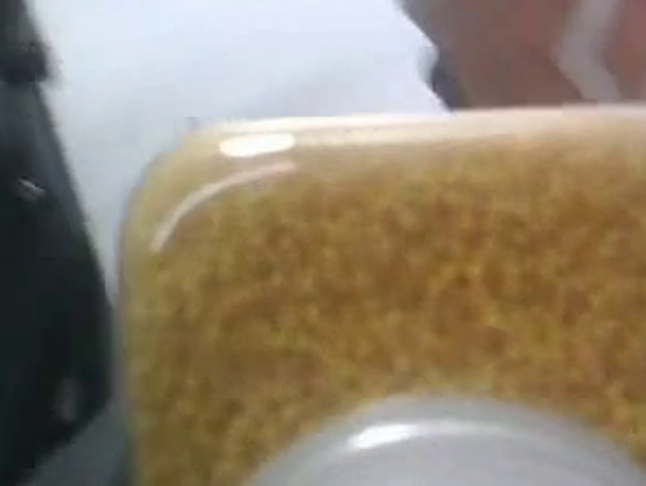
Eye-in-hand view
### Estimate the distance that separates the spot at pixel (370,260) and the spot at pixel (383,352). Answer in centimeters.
0.8 centimeters or so.

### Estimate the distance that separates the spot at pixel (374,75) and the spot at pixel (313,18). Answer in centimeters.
4.9 centimeters or so.

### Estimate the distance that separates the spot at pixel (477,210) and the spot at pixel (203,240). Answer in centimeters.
2.3 centimeters or so.

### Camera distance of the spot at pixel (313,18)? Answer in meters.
Roughly 0.551 meters.

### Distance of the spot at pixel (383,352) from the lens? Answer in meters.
The camera is 0.091 meters from the spot at pixel (383,352).

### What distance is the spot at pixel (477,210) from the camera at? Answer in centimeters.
Somewhere near 8.9 centimeters.

